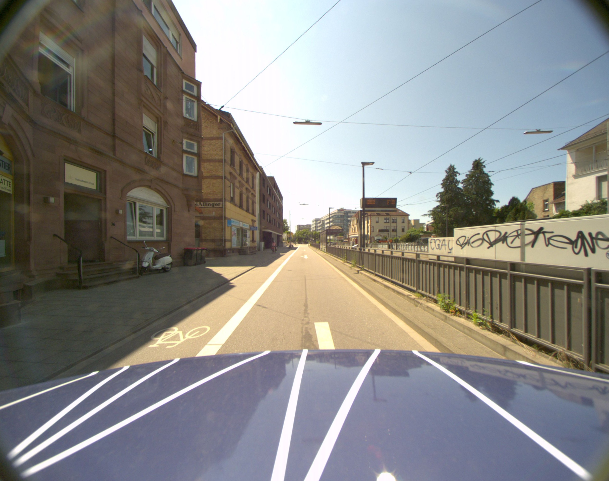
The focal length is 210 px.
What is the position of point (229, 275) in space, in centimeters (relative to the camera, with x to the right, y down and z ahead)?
(-367, 159, 1031)

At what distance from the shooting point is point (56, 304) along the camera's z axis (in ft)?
17.2

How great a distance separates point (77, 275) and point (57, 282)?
536 mm

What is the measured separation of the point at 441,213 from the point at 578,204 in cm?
2216

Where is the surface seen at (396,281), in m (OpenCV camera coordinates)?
(2.45, 1.04, 5.80)

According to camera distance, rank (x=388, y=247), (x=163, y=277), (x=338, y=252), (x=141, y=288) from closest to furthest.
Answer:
(x=141, y=288), (x=163, y=277), (x=338, y=252), (x=388, y=247)

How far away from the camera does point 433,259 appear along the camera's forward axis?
419 centimetres

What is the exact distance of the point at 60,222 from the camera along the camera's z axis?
6.31 metres

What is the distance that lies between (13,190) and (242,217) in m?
20.3

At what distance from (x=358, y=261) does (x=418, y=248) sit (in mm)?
19419

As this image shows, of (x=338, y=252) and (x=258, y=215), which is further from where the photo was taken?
(x=258, y=215)

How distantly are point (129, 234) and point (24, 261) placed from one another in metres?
3.95

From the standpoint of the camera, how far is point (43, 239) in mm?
5884

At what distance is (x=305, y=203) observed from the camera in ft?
132

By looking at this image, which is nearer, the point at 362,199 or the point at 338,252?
the point at 362,199

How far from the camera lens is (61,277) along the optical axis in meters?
6.25

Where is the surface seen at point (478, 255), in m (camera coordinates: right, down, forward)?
(2.49, 0.19, 3.07)

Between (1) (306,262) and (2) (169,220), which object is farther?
(1) (306,262)

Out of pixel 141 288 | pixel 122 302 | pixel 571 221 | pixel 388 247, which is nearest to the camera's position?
pixel 122 302

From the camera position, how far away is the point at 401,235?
67.0m

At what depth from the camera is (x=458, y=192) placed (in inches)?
1563

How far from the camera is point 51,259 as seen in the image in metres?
6.06

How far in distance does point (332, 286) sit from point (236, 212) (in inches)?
709
